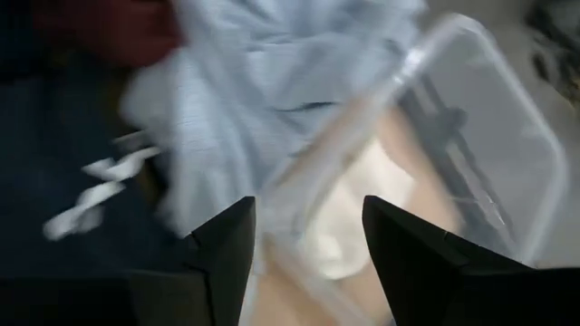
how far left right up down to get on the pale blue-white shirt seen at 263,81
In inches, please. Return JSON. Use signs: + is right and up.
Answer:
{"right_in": -1.3, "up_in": 1.3}
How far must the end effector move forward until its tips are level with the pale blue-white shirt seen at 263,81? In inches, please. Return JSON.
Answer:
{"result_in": 6.1}
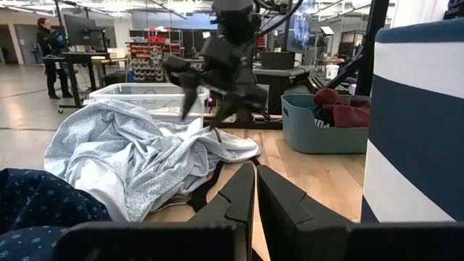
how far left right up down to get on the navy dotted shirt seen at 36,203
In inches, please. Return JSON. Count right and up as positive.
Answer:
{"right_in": -7.8, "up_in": -3.3}
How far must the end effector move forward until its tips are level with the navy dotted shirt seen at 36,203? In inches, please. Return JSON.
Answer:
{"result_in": 3.4}
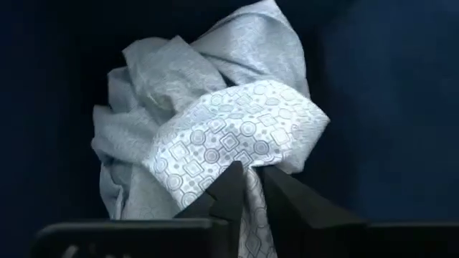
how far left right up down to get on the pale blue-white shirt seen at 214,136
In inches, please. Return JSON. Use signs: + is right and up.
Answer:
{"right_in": -0.7, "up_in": 0.6}
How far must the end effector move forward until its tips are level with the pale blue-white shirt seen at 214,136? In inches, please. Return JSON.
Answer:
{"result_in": 0.2}
